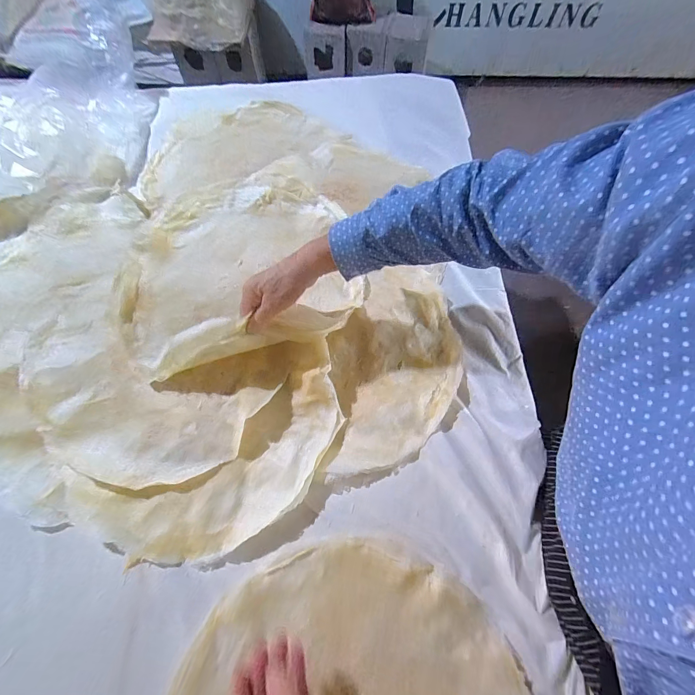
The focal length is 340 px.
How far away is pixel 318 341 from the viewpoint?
468 millimetres

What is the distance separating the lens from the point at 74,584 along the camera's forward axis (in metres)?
0.398

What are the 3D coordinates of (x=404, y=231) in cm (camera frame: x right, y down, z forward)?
(6.0, -12.2, 35.4)

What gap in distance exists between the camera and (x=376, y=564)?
398mm

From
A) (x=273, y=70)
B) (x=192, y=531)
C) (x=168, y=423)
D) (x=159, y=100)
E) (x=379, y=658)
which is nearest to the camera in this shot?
(x=379, y=658)

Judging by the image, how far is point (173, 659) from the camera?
0.367 metres

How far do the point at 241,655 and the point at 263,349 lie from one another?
351 millimetres

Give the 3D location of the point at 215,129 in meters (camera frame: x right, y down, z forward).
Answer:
(-0.263, -0.434, 0.668)

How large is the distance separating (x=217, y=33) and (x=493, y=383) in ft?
5.478

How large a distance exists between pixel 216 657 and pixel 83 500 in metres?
0.246

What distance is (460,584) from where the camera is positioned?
390 mm

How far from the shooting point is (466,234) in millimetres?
335

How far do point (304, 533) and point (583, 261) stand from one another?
40.7 centimetres

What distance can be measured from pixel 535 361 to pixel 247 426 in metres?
1.195

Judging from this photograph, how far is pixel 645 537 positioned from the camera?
18.5 cm

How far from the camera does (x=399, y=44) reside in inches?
59.50

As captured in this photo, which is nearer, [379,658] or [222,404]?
[379,658]

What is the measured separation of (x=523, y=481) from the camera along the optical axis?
41.9 centimetres

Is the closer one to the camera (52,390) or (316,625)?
(316,625)

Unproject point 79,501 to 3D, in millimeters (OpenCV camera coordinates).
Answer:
(-337, 194, 422)

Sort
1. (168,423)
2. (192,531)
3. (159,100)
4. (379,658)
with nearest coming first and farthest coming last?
1. (379,658)
2. (192,531)
3. (168,423)
4. (159,100)

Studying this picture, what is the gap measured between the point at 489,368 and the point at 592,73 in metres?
2.361

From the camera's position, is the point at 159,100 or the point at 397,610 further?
the point at 159,100
